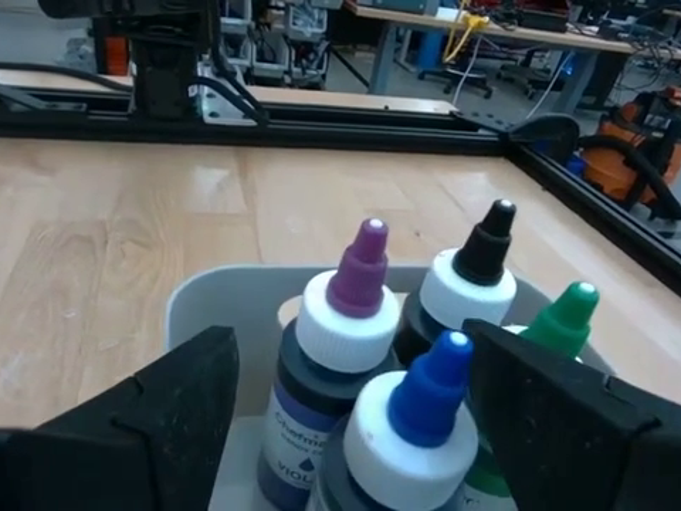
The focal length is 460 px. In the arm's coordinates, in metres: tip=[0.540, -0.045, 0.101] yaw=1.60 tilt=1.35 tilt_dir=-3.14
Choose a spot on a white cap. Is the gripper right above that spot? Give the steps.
White cap: at (344, 341)
Where the gripper would land: (335, 408)
Error right in the image: about 0.000 m
Error up in the image: about 0.006 m
Image right, in the arm's axes = (cos(yaw), sin(yaw)) = (cos(1.60), sin(1.60)) = (-0.029, 1.000)
Image up, in the arm's axes = (-sin(yaw), cos(yaw)) = (-1.000, -0.029)
Move = error right * image right + error up * image up = 0.000 * (-0.029, 1.000) + 0.006 * (-1.000, -0.029) = (-0.006, 0.000) m
New position = tip + move = (0.540, -0.045) + (-0.006, 0.000) = (0.534, -0.045) m
Distance to move = sqrt((-0.006)^2 + 0.000^2) = 0.006 m
Lined up (within 0.02 m)? 0.006 < 0.02, so yes
